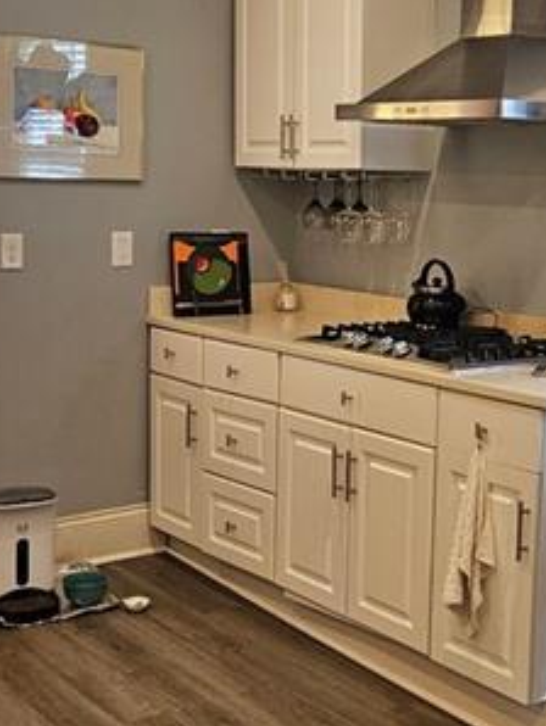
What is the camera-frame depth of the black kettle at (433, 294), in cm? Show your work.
Edges: (436, 257), (436, 331)
True span across the view ≈ 24.2 cm
Span in the image = 331 − 257 = 74 px
Focal length ≈ 1250 px
Distance from the camera = focal length × true span ÷ span in the image = 1250 × 24.2 ÷ 74 = 408.8 cm
